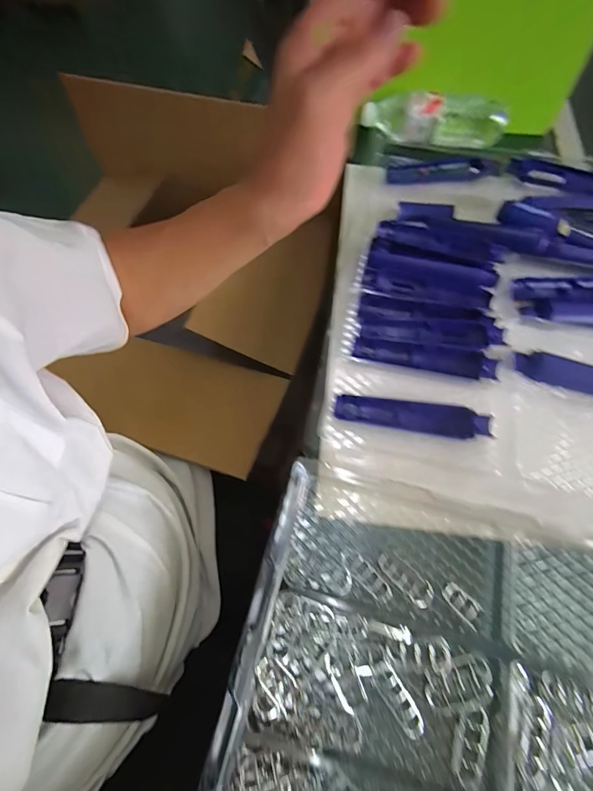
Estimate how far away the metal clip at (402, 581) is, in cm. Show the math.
Edges: (380, 554), (431, 604)
Real size ≈ 6.6 cm
Size in the image = √((431 - 380)² + (604 - 554)²) = 71 px
Focal length ≈ 360 px
Depth = focal length · real size / size in the image = 360 · 6.6 / 71 = 33.5 cm
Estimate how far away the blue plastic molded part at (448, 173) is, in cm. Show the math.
Edges: (385, 173), (497, 168)
Real size ≈ 18.1 cm
Size in the image = √((497 - 385)² + (173 - 168)²) = 112 px
Depth = focal length · real size / size in the image = 360 · 18.1 / 112 = 58.2 cm
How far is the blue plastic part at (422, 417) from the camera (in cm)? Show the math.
Edges: (334, 402), (490, 428)
Real size ≈ 17.4 cm
Size in the image = √((490 - 334)² + (428 - 402)²) = 158 px
Depth = focal length · real size / size in the image = 360 · 17.4 / 158 = 39.6 cm
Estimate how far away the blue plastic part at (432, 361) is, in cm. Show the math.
Edges: (353, 344), (495, 369)
Real size ≈ 17.1 cm
Size in the image = √((495 - 353)² + (369 - 344)²) = 144 px
Depth = focal length · real size / size in the image = 360 · 17.1 / 144 = 42.8 cm
